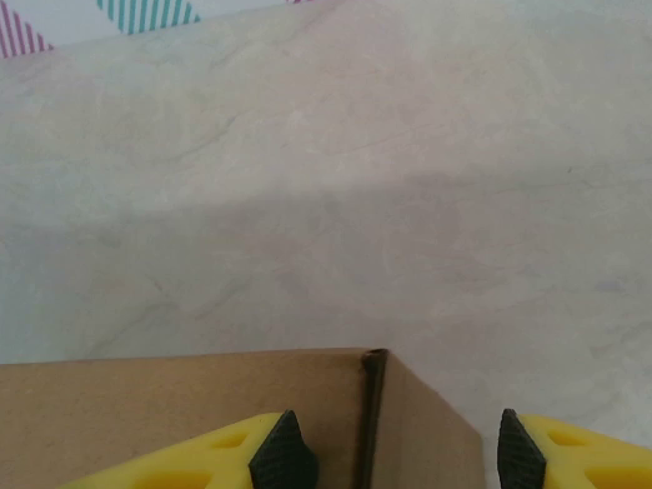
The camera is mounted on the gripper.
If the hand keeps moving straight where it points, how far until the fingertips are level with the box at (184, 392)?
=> About 2.1 centimeters.
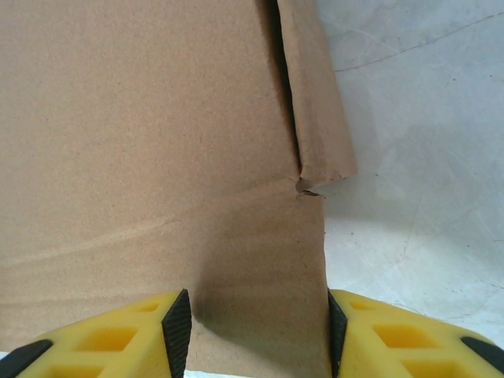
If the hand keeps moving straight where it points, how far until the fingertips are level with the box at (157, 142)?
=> About 4.4 centimeters.
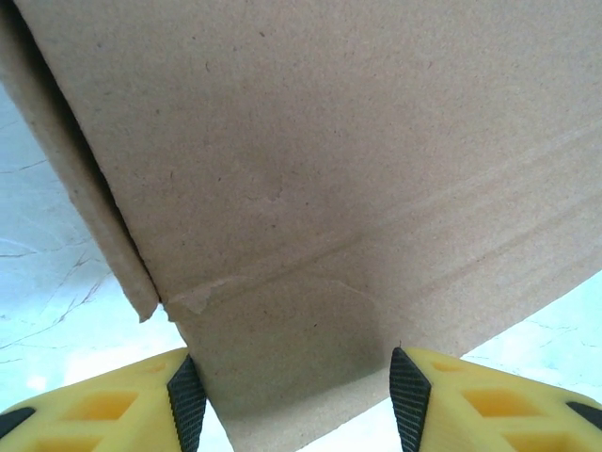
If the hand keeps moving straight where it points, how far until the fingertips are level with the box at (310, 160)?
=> About 1.3 centimeters.
